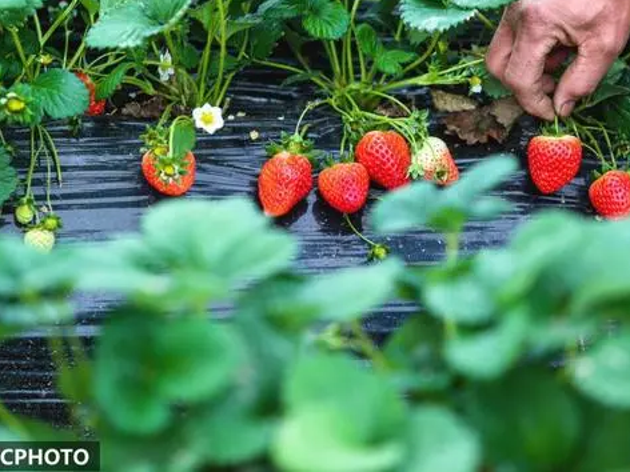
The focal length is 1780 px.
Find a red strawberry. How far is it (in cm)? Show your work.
Location: (284, 183)
Endpoints: (267, 214), (299, 154)
Apparent size = √((299 − 267)² + (214 − 154)²) = 68 px
Real size ≈ 5.1 cm
Distance = focal length × real size ÷ apparent size = 1780 × 5.1 ÷ 68 = 133.5 cm
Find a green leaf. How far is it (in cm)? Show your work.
Location: (160, 367)
Endpoints: (94, 390), (240, 339)
Apparent size = √((240 − 94)² + (390 − 339)²) = 155 px
Real size ≈ 6.7 cm
Distance = focal length × real size ÷ apparent size = 1780 × 6.7 ÷ 155 = 76.9 cm
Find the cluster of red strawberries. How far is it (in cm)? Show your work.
Location: (351, 176)
Endpoints: (258, 184), (450, 158)
Apparent size = √((450 − 258)² + (184 − 158)²) = 194 px
Real size ≈ 14.6 cm
Distance = focal length × real size ÷ apparent size = 1780 × 14.6 ÷ 194 = 134.0 cm
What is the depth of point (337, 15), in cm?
140.1
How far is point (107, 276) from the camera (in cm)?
76.2
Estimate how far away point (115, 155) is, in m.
1.379
